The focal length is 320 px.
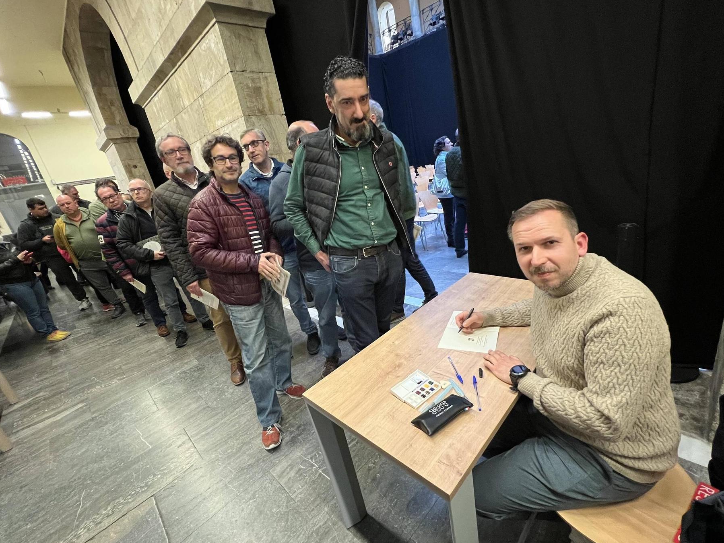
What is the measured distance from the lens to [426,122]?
24.3 ft

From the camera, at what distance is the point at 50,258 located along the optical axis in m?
4.70

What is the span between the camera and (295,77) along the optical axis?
325cm

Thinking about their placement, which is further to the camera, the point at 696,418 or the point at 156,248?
the point at 156,248

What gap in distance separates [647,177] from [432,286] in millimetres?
1697

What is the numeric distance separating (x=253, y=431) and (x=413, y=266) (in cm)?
176

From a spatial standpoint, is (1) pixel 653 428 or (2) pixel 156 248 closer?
(1) pixel 653 428

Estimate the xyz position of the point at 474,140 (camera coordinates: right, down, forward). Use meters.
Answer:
(0.77, -0.89, 2.14)

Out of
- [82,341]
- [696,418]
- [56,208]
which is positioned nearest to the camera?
[696,418]

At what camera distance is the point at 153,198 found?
233cm

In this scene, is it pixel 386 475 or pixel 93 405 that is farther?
pixel 93 405

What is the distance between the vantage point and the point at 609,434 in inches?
31.3

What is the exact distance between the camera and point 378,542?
1.30 metres

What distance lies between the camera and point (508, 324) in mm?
1279

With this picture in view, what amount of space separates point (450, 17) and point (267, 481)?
295 cm

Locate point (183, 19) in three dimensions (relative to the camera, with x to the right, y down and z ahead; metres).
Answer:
(-1.63, -2.32, 3.03)

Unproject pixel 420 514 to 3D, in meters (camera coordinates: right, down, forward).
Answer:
(0.26, 1.07, 1.38)

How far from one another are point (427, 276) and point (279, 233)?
4.81 feet

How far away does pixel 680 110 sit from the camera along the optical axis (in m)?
1.44

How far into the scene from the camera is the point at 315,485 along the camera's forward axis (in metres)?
1.60

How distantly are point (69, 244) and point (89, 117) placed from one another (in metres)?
10.3

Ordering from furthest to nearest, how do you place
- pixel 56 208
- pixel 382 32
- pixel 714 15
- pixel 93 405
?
1. pixel 382 32
2. pixel 56 208
3. pixel 93 405
4. pixel 714 15

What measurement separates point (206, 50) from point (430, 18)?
1179cm
